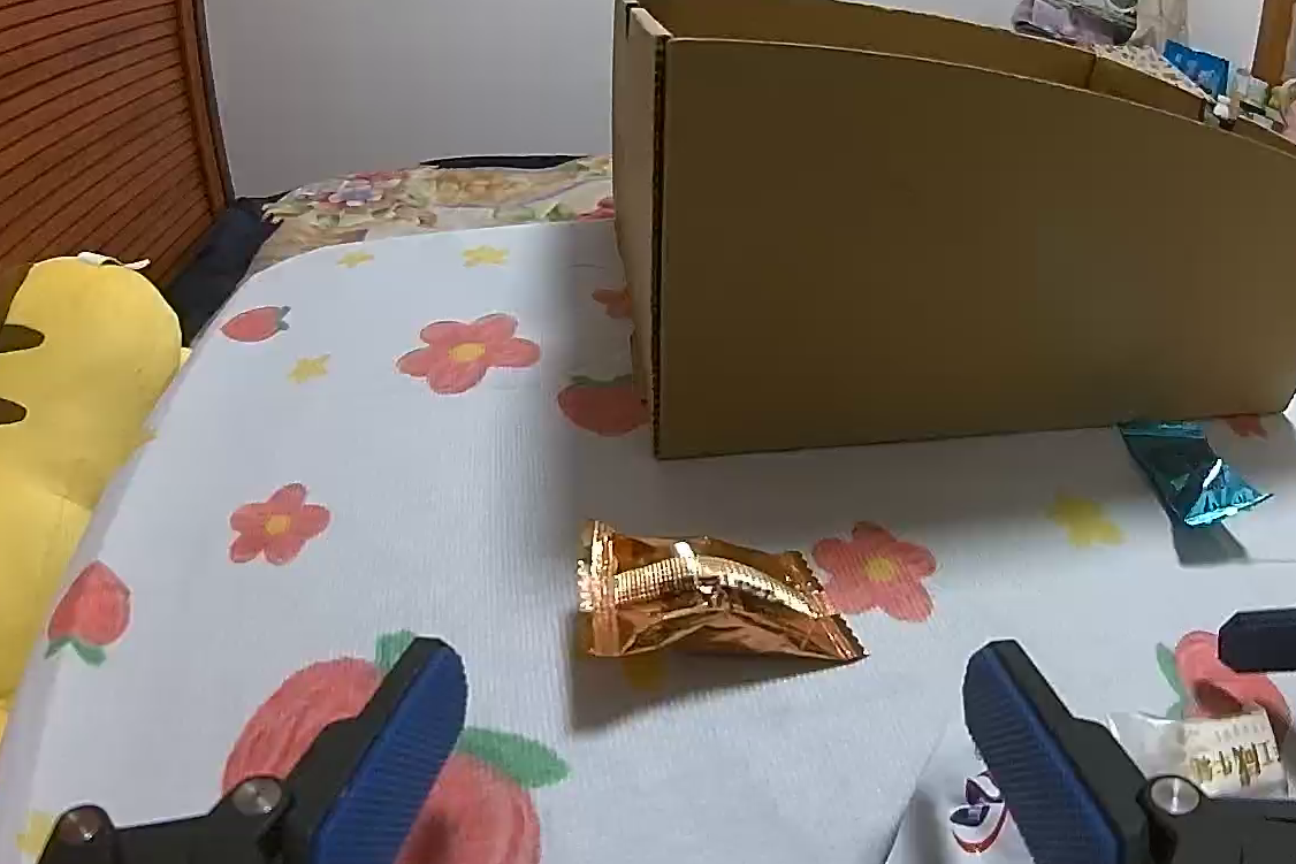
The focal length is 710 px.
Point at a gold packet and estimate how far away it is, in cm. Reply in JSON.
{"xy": [714, 596], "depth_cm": 15.1}
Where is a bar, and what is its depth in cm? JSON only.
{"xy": [1225, 749], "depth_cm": 12.2}
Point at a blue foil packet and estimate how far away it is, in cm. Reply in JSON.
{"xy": [1190, 474], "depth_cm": 20.3}
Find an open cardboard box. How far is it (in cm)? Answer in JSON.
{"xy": [954, 269], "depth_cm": 18.4}
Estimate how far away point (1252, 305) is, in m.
0.214
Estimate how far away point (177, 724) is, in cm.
12.7
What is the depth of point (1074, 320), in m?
0.204
